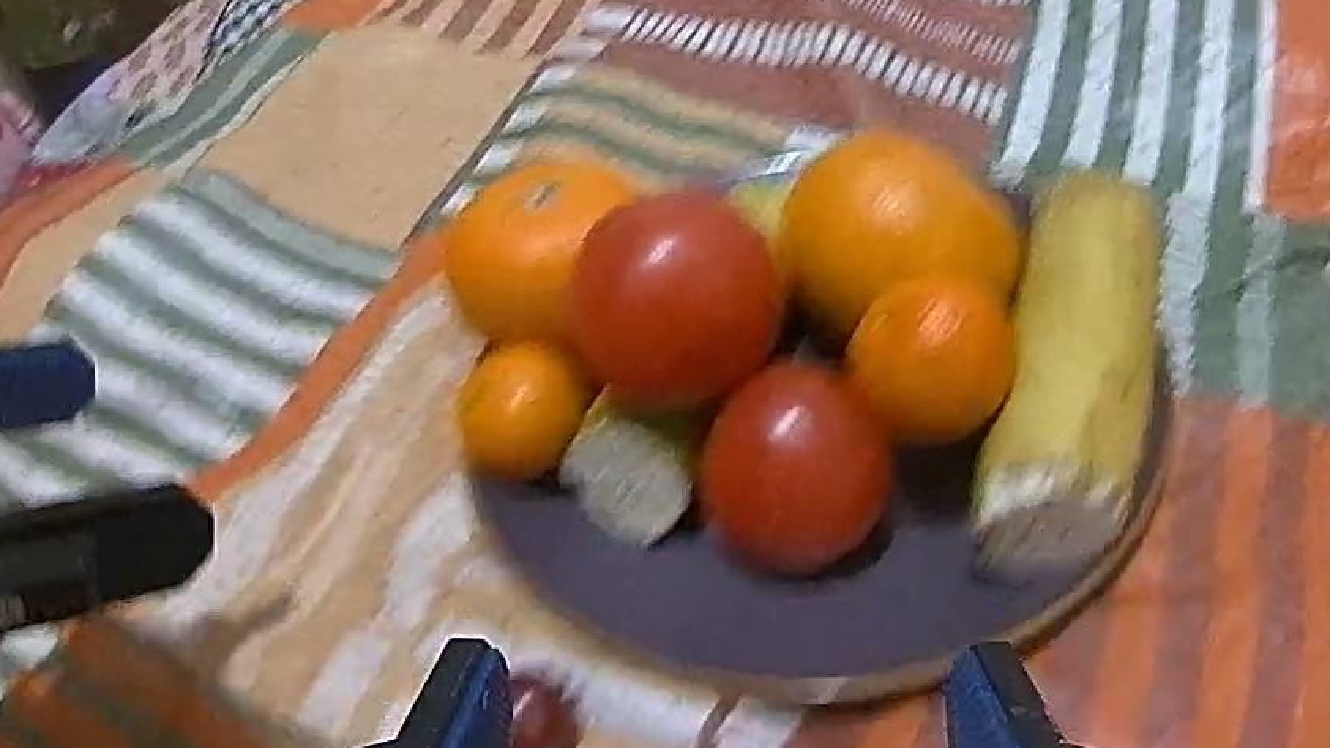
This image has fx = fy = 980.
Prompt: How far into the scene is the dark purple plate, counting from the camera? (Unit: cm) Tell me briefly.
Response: Depth: 21.4 centimeters.

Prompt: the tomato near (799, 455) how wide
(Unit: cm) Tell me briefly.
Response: I'd put it at 4.4 centimeters.

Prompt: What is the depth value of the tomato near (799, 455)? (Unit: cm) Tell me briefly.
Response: About 21.3 centimeters from the camera.

